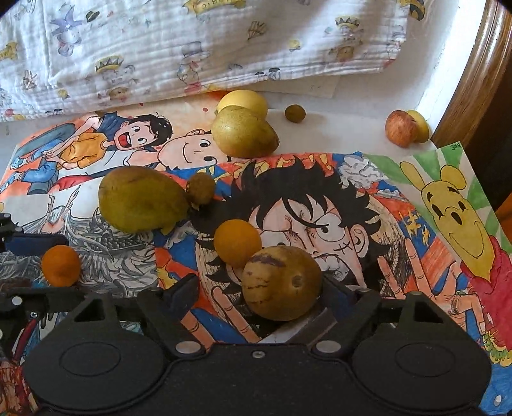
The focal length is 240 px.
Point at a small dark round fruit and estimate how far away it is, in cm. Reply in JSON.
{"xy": [295, 113], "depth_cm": 31.3}
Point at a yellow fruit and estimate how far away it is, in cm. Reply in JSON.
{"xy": [419, 124], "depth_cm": 32.9}
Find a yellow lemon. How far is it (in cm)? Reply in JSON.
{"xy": [244, 100], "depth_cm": 24.6}
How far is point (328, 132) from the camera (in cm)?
32.2
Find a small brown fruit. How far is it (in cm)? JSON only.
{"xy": [200, 188], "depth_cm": 19.1}
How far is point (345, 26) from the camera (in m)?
0.22
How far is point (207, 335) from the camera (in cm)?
13.9
